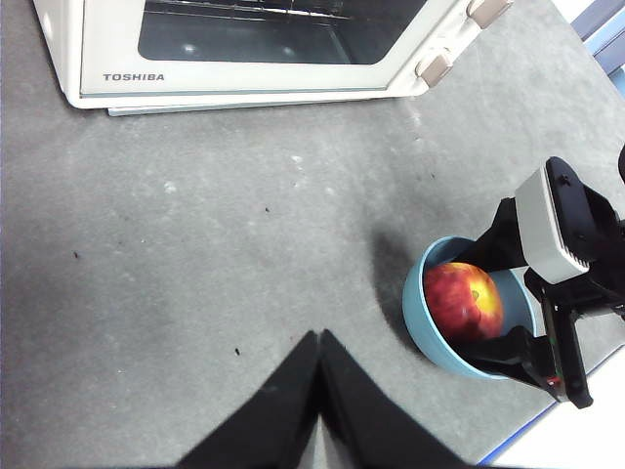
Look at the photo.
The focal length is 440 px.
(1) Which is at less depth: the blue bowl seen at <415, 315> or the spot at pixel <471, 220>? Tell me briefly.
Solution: The nearer one is the blue bowl seen at <415, 315>.
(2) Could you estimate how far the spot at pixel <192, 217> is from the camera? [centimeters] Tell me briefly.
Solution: I'd estimate 34.9 cm.
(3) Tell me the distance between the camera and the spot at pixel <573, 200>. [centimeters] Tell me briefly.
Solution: Roughly 29.8 cm.
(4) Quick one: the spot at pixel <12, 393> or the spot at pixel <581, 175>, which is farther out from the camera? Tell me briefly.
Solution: The spot at pixel <581, 175> is the more distant one.
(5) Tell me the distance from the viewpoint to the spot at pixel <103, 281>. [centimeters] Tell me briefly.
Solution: The spot at pixel <103, 281> sits about 29.8 cm away.
